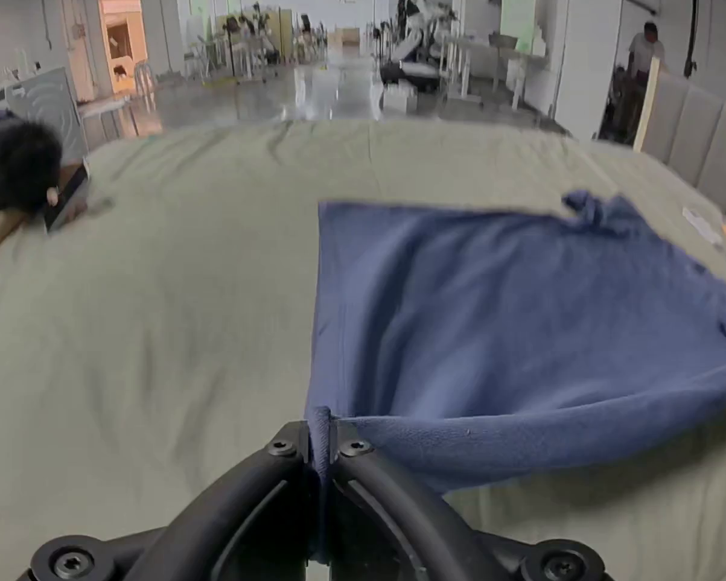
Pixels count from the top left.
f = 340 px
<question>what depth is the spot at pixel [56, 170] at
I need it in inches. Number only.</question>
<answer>20.0</answer>
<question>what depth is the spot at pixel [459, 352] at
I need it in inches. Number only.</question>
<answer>12.0</answer>
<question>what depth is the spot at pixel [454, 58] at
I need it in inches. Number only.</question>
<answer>148.4</answer>
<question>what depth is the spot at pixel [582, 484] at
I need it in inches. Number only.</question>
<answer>8.6</answer>
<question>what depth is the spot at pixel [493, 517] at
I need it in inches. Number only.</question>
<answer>8.1</answer>
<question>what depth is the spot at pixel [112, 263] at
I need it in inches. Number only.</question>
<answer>15.2</answer>
